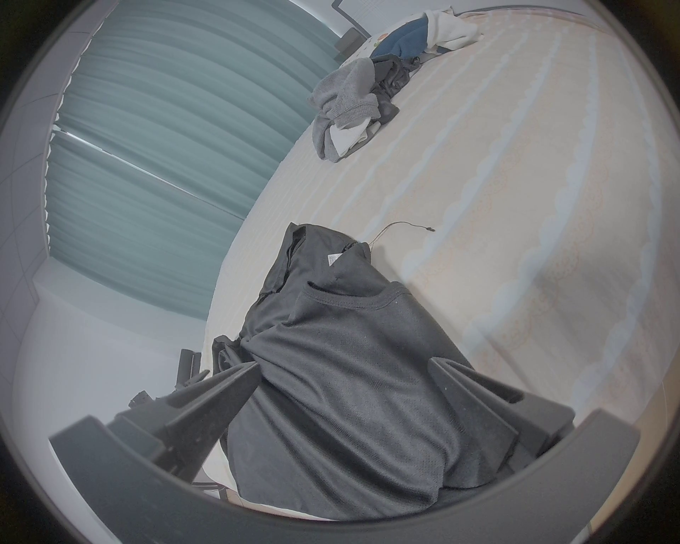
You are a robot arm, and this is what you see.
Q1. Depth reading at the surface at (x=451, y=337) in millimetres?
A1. approx. 110 millimetres

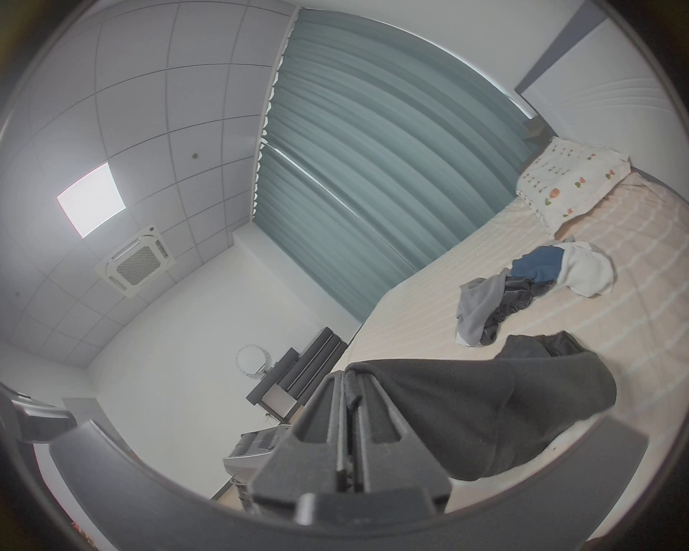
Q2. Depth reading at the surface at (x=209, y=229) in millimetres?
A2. approx. 2487 millimetres

